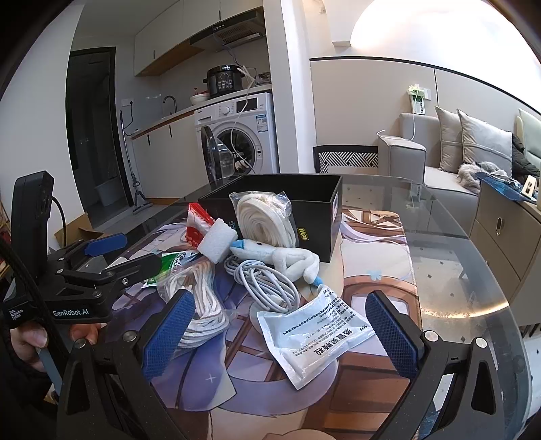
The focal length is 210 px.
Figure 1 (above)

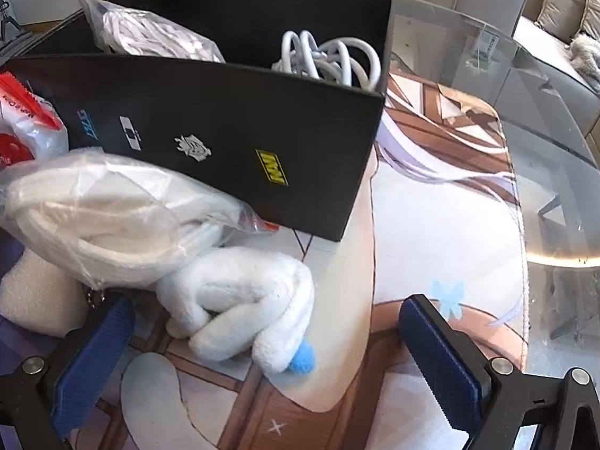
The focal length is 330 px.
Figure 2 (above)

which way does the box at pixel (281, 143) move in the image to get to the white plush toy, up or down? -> down
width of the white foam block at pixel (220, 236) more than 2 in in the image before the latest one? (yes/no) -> no
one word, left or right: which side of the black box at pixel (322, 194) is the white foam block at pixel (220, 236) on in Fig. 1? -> left
